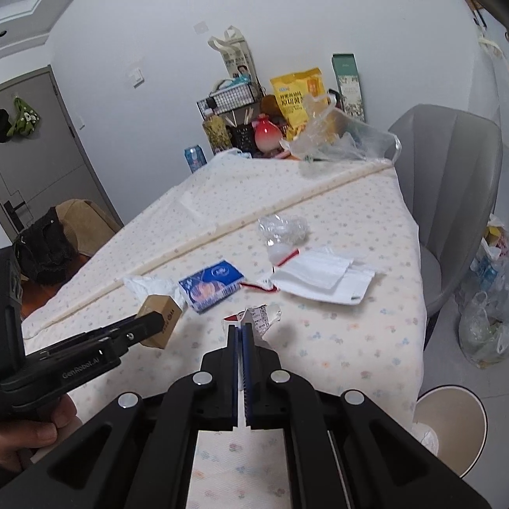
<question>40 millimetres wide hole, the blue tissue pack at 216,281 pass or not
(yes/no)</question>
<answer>no</answer>
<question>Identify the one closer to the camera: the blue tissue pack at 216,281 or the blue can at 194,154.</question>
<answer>the blue tissue pack</answer>
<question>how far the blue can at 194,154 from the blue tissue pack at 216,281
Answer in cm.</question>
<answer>64.1 centimetres</answer>
